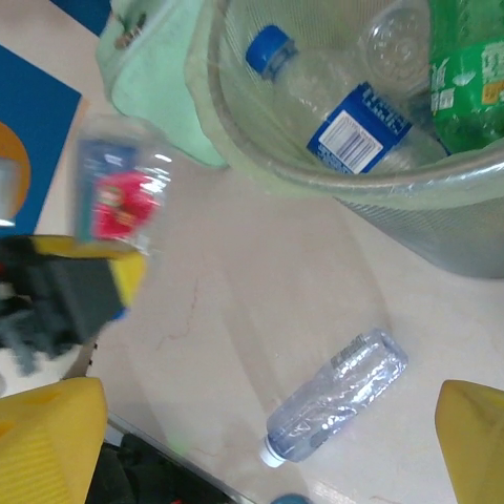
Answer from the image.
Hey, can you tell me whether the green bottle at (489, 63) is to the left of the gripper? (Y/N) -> N
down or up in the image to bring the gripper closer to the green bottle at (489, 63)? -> up
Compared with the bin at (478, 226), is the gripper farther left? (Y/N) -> Y
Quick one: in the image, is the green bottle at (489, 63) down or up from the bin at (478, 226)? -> up
